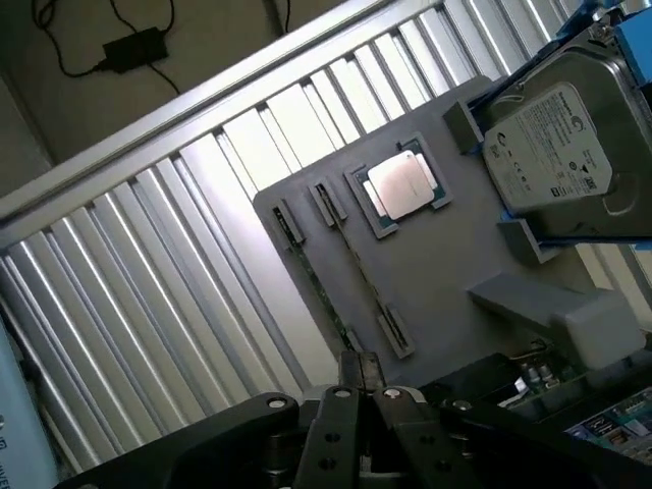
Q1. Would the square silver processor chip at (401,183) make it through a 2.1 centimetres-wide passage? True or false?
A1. False.

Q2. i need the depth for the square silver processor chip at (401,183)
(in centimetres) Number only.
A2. 29.5

